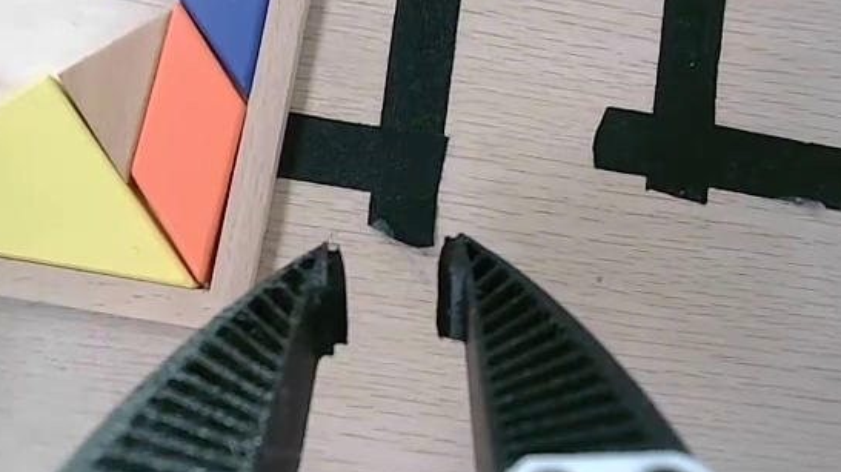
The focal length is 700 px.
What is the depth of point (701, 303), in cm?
20.0
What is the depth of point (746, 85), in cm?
20.8
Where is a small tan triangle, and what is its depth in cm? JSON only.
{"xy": [108, 83], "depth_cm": 18.7}
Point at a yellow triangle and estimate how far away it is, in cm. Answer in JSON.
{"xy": [23, 186], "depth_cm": 18.3}
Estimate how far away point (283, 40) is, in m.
0.193
